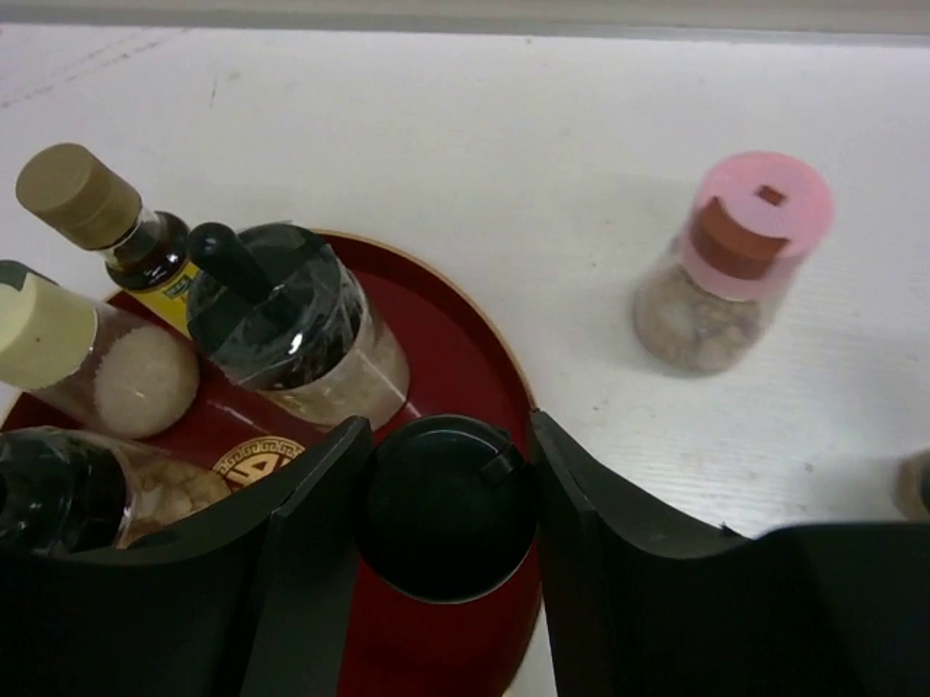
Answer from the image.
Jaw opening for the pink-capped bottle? 1.8 in or so.
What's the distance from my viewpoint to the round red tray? Somewhere near 10.4 in.
